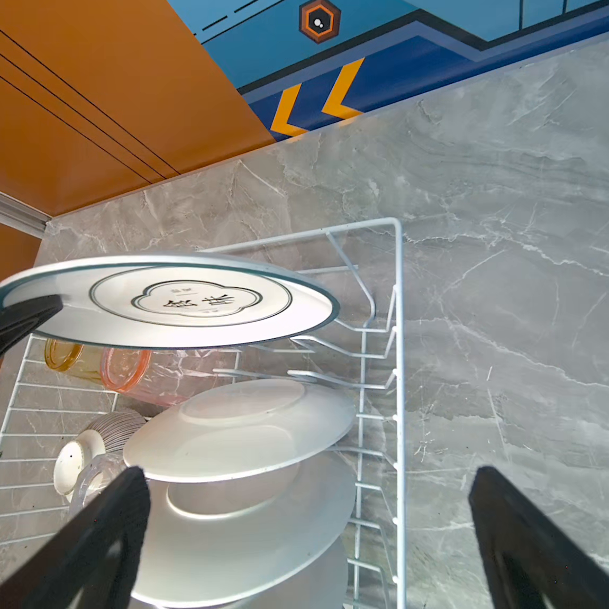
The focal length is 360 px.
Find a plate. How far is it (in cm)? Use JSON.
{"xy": [250, 427], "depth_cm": 23.6}
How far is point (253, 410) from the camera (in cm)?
25.5
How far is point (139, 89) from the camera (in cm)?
46.9
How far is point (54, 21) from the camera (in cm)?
39.4
